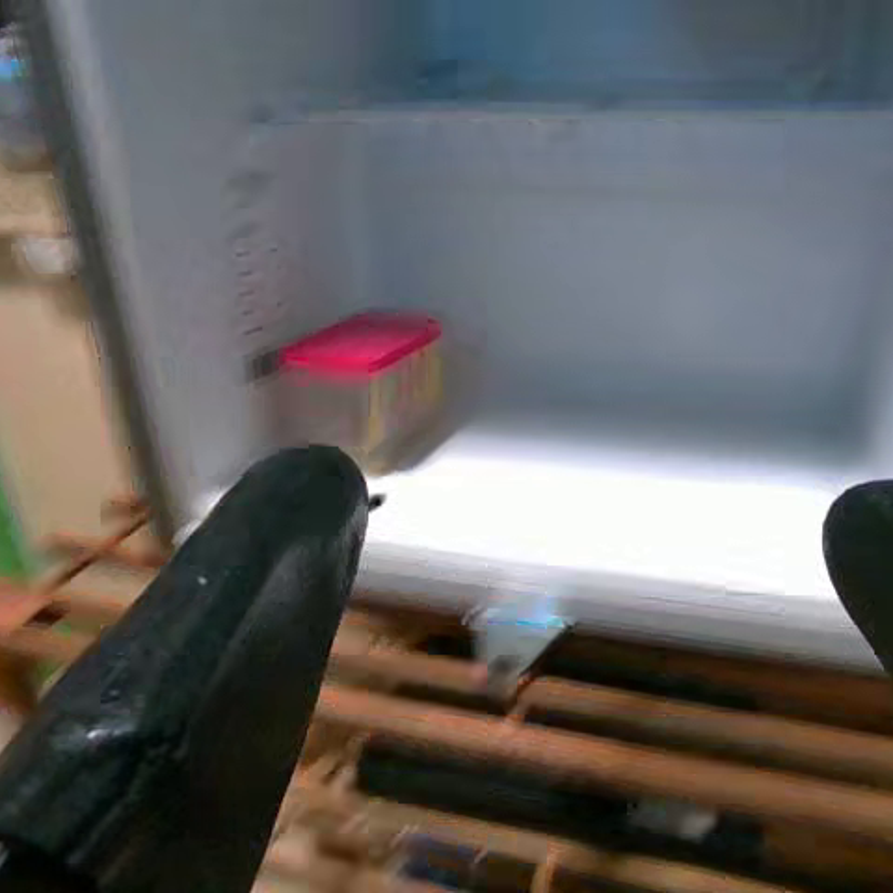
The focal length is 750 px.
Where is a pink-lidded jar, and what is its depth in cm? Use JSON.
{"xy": [363, 380], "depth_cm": 38.9}
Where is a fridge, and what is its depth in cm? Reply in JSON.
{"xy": [549, 157], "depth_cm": 43.9}
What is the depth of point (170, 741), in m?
0.056
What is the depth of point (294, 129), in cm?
41.7
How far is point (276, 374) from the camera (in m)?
0.427
